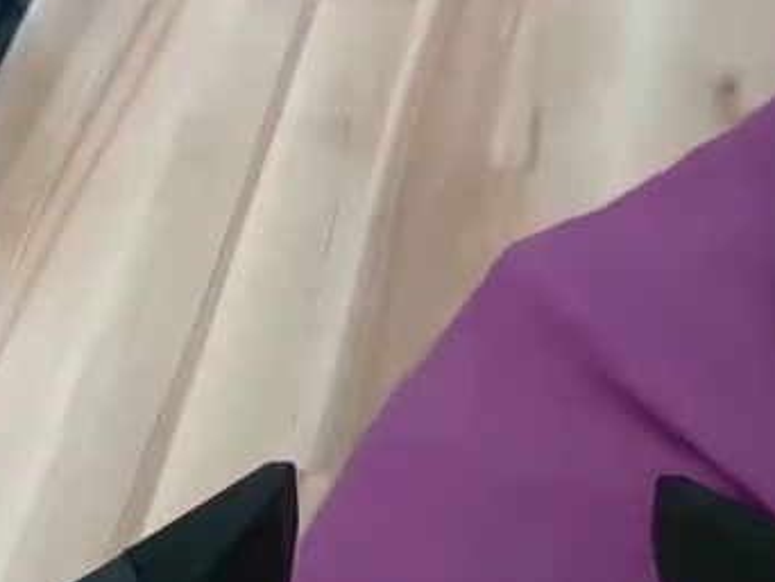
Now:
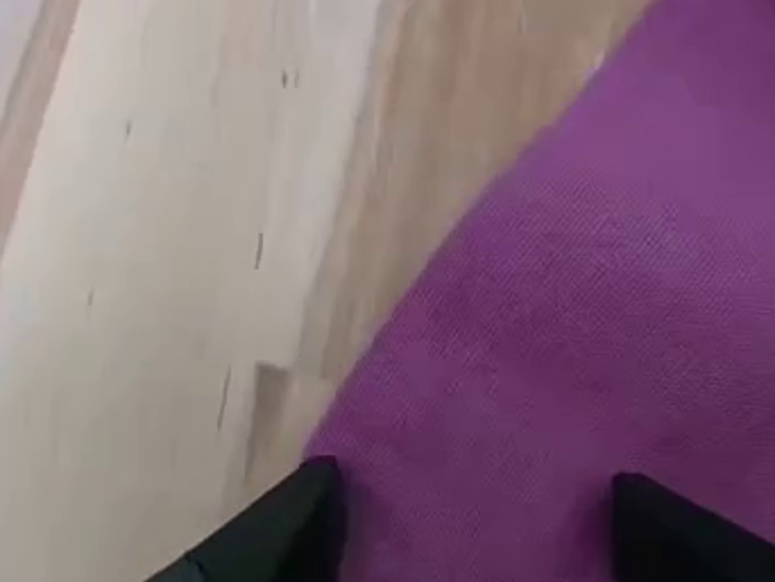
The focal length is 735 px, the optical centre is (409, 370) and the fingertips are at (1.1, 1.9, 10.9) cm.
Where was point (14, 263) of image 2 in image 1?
[180, 434]
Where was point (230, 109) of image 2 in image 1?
[284, 355]
